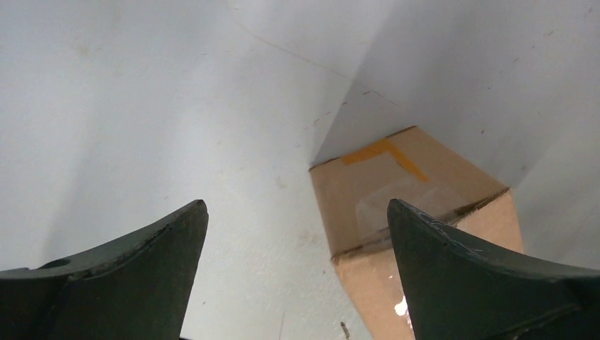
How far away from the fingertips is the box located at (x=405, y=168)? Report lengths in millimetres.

95 mm, roughly.

